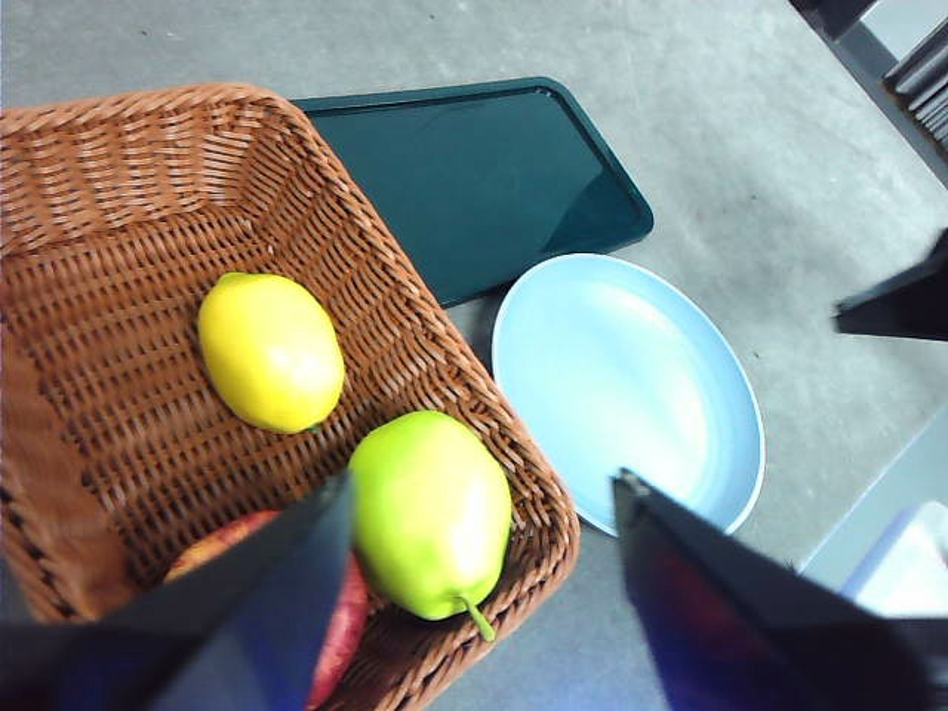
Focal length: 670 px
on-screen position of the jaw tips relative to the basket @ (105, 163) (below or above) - Below
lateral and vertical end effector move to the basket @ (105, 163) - Left: 181mm, up: 44mm
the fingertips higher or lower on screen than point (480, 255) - Lower
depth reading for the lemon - 287mm
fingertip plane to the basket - 228mm
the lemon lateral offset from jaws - Left: 92mm
